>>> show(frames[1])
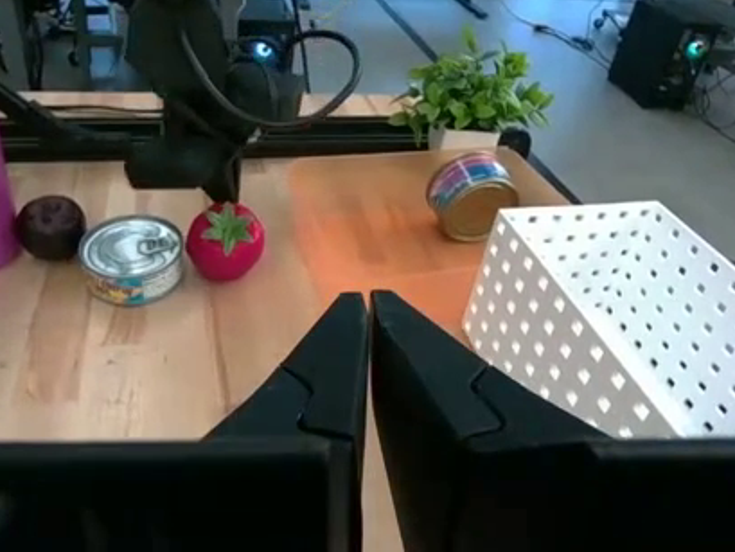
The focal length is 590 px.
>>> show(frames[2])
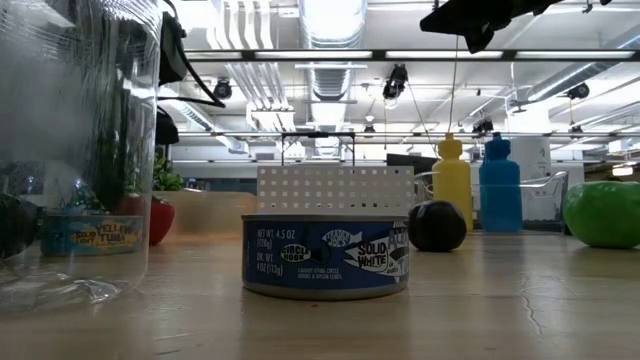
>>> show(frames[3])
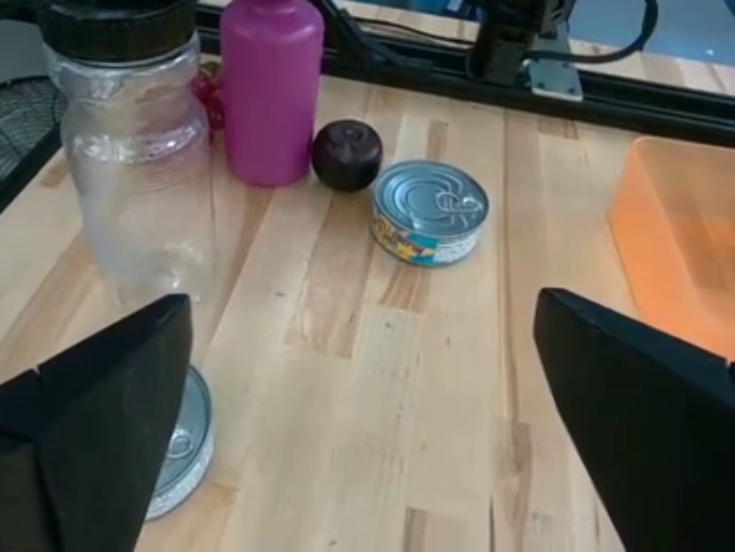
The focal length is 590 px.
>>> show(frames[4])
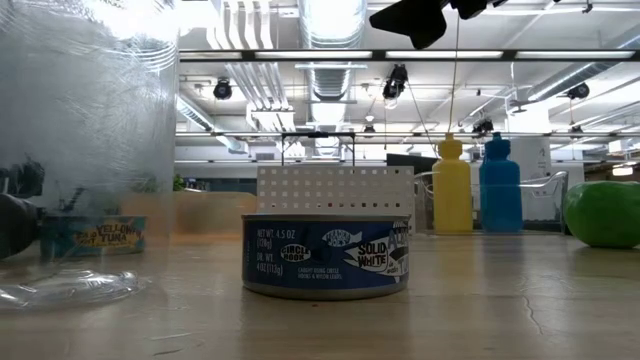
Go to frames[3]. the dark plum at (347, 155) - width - 2 inches
